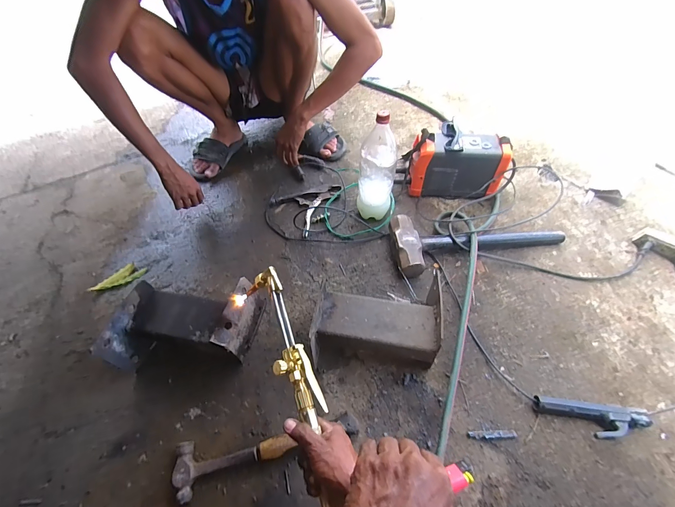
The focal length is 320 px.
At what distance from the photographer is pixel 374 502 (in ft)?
0.813

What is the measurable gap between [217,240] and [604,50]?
1590 mm

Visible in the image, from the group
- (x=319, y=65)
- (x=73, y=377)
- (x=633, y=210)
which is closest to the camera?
(x=73, y=377)

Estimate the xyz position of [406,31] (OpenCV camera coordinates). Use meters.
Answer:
(0.346, -1.120, 1.636)

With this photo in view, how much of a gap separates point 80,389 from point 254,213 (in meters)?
0.571

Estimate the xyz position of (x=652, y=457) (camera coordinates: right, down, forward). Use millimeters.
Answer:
(540, 348, 555)

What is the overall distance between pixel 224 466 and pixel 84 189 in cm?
98.7

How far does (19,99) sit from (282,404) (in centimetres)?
157.3

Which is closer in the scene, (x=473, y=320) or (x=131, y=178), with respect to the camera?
(x=473, y=320)

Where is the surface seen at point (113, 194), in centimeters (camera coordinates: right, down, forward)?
(-71.7, -18.9, 103.7)

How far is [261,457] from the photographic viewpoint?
0.573 meters

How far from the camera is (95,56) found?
0.662 metres

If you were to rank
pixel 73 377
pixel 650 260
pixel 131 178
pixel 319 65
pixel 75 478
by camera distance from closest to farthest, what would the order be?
pixel 75 478 < pixel 73 377 < pixel 650 260 < pixel 131 178 < pixel 319 65

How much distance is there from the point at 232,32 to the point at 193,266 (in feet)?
1.930

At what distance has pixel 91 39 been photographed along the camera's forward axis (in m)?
0.646

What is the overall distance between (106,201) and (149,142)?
15.11 inches

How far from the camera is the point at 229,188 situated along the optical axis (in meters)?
1.030

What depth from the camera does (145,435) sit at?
2.037 feet

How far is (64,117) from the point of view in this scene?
4.392ft

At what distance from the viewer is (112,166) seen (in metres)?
1.107

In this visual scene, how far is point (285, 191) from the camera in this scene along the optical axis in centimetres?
100.0

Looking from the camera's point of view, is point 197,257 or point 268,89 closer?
point 197,257

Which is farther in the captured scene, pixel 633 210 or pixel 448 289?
pixel 633 210
